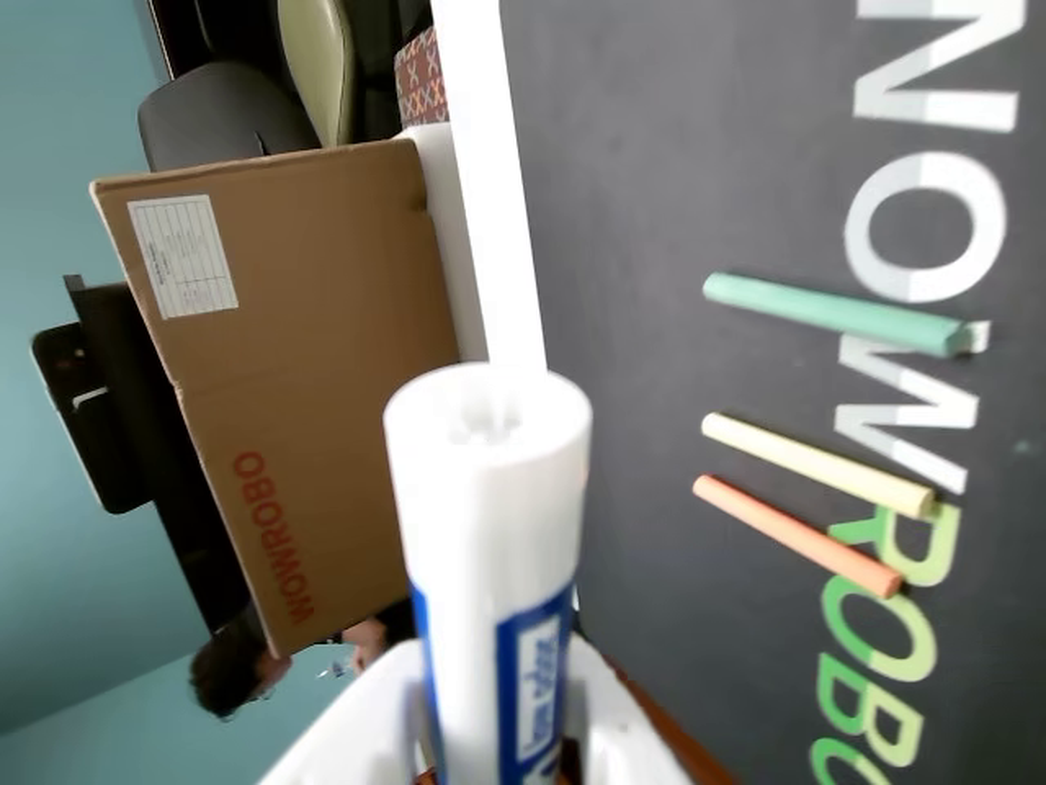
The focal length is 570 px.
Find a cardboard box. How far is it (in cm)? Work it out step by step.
Location: (270, 376)
Edges: (249, 159), (399, 539)
Span in pixels = √((399 - 249)² + (539 - 159)²) = 409 px
Actual span ≈ 32.8 cm
Depth = focal length × actual span / span in pixels = 570 × 32.8 / 409 = 45.7 cm
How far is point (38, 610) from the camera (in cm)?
215.0
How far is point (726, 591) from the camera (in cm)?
26.1
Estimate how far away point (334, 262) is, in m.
0.430
